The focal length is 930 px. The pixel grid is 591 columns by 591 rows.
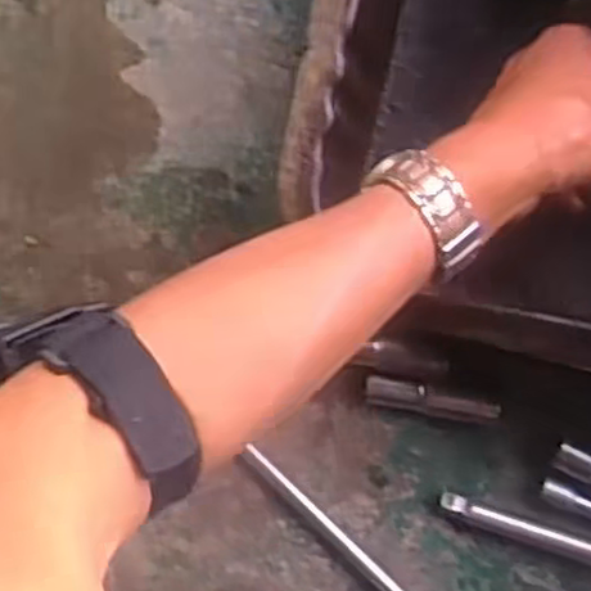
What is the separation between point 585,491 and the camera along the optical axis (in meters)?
0.536

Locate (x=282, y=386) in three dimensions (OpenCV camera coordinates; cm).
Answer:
(-0.4, 3.1, 31.7)

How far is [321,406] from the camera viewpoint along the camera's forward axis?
1.881ft

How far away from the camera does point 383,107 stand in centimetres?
56.8

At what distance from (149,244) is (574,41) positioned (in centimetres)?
29.8

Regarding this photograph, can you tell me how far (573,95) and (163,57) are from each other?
11.90 inches

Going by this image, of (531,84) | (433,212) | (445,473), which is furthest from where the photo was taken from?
(445,473)

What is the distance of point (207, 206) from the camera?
59.3 centimetres

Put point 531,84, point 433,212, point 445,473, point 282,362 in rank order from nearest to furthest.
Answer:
point 282,362, point 433,212, point 531,84, point 445,473

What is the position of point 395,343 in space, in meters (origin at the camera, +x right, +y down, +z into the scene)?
(0.060, 0.029, 0.555)

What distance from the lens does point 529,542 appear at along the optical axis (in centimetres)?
54.7

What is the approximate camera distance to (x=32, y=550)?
238mm

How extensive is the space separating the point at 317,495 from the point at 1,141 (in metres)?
0.302

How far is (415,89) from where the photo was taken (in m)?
0.559

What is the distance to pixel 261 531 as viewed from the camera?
0.579 metres

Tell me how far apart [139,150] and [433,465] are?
26.9cm

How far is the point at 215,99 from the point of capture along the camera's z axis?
0.588 m

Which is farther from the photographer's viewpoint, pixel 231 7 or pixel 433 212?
pixel 231 7

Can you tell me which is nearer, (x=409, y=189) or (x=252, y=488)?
(x=409, y=189)

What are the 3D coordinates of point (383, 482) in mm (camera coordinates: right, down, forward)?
(54, 115, 565)

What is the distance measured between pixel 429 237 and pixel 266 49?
282 mm

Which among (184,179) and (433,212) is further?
(184,179)

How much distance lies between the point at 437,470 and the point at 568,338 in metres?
0.149
